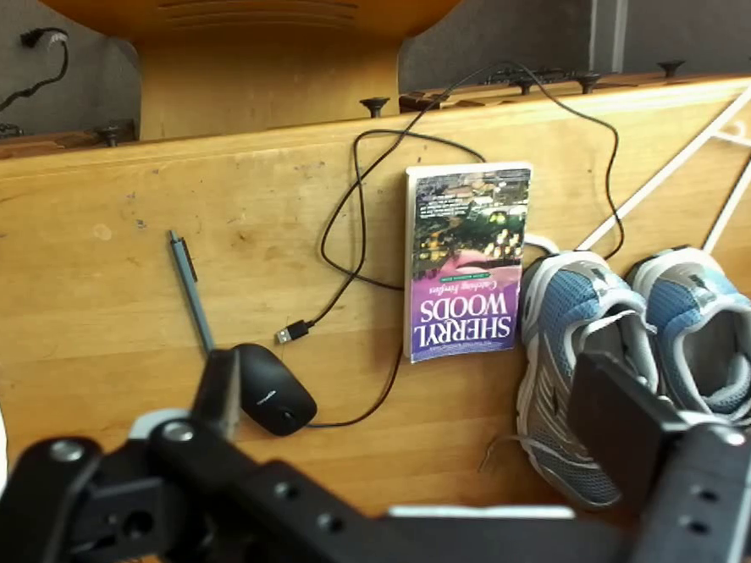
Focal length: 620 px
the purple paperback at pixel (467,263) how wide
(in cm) 10.2 centimeters.
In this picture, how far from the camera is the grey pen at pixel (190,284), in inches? 22.1 inches.
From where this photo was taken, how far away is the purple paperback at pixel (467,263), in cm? 53.4 centimeters.
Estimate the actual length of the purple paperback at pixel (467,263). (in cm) 17.0 centimeters.
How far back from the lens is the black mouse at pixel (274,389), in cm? 58.3 centimeters.
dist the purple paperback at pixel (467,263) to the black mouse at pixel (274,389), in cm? 20.8 centimeters.
